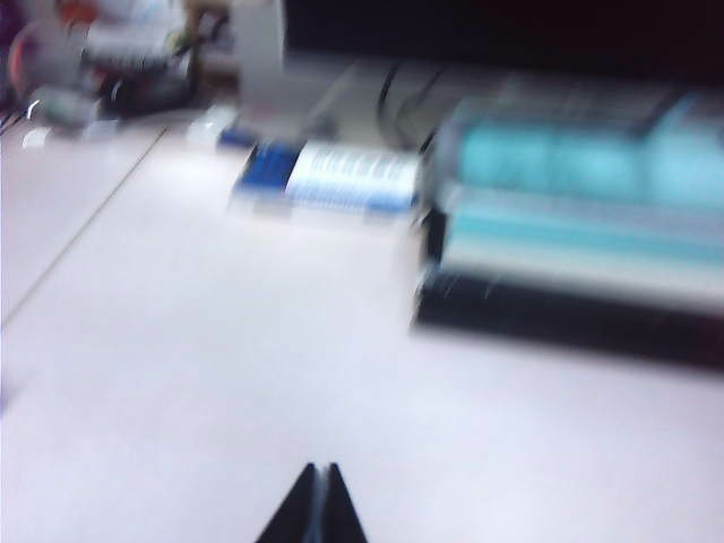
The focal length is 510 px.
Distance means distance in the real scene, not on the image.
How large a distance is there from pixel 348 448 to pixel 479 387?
10.9 cm

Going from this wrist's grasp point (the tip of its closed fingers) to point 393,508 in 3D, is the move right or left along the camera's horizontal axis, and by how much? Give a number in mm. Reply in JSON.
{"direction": "right", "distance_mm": 24}

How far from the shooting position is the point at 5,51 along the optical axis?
59.0cm

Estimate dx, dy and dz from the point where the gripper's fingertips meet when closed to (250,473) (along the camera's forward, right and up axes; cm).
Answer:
(23.8, -6.7, -9.4)

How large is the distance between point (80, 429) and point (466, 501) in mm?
261

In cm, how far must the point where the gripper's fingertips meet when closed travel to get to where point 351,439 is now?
26.9

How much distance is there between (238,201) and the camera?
20.59 inches

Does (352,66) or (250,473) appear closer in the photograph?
(250,473)

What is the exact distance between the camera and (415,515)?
31.9 cm

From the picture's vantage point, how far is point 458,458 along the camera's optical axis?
34.7 cm

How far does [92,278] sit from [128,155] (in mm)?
195

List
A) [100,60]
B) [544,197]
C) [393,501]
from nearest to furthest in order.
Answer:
[393,501]
[544,197]
[100,60]

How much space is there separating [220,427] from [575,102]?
0.423 meters

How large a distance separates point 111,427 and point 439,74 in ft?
1.105

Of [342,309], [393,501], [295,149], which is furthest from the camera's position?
[295,149]

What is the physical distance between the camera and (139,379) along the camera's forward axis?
0.380m

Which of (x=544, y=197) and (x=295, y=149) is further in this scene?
(x=295, y=149)

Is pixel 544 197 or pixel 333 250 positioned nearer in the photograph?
pixel 544 197

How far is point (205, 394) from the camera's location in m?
0.374

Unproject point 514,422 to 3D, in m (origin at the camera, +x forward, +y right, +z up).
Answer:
(0.368, 0.104, -0.109)

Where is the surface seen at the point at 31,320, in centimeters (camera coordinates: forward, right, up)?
(41.4, -27.1, -4.1)

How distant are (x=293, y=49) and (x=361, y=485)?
0.304 metres

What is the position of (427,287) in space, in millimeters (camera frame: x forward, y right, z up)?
(402, 46, -14)

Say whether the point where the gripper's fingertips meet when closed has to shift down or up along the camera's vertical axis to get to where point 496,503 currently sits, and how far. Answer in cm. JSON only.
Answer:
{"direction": "down", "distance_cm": 11.1}

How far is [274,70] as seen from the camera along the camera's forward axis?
1.875 ft

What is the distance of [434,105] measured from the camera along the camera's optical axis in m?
0.566

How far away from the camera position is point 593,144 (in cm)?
45.9
